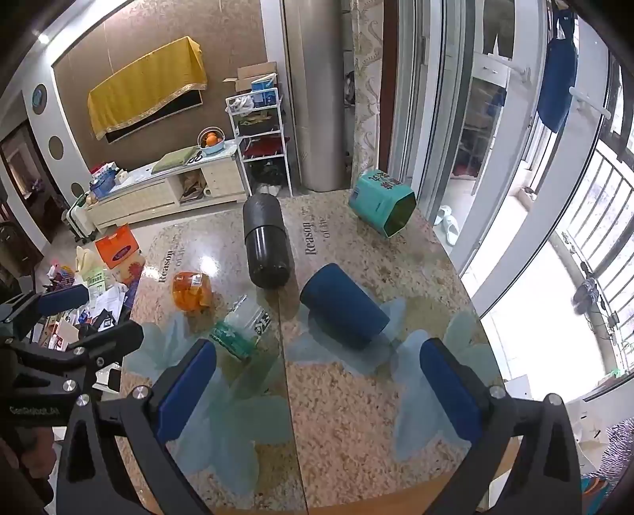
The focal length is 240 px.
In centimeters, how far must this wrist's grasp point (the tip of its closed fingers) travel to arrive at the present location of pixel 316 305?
19.7

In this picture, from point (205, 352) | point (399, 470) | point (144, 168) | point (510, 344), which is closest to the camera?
point (205, 352)

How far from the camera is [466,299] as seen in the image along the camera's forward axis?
36.7 cm

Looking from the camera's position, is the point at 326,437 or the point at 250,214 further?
the point at 250,214

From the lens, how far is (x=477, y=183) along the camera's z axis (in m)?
1.533

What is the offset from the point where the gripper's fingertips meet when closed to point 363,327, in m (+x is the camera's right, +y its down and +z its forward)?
(0.055, 0.036, 0.169)

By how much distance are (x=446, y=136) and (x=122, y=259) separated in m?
1.423

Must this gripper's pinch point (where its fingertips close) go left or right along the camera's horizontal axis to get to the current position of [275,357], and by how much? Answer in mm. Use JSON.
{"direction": "left", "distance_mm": 66}

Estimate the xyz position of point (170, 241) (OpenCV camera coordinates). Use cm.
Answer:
(-35.4, -6.9, 50.0)

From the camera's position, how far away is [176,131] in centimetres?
149.9

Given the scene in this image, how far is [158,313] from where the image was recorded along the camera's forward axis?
384 millimetres

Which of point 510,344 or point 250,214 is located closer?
point 250,214

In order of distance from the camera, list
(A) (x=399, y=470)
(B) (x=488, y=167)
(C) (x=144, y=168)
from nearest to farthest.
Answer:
1. (A) (x=399, y=470)
2. (B) (x=488, y=167)
3. (C) (x=144, y=168)

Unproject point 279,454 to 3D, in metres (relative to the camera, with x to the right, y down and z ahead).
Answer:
(-0.052, 0.241, 0.248)

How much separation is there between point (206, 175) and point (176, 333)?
1.521 m

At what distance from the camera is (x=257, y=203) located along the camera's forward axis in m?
0.425

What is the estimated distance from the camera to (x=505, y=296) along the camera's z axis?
0.629 meters

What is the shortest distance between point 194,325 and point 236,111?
1384 millimetres

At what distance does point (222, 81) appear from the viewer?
4.153 ft

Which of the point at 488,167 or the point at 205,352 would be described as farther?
the point at 488,167

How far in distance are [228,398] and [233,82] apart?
6.245 feet

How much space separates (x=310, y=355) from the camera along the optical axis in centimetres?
33.4

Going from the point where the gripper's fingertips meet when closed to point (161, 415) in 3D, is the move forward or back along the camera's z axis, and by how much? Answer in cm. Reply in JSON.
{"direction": "back", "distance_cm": 7.0}

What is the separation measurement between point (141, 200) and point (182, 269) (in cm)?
177.4

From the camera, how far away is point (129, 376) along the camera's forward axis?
306mm

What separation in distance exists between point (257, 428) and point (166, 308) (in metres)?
0.277

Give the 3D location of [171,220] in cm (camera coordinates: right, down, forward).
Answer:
(-124.2, -41.3, 173.8)
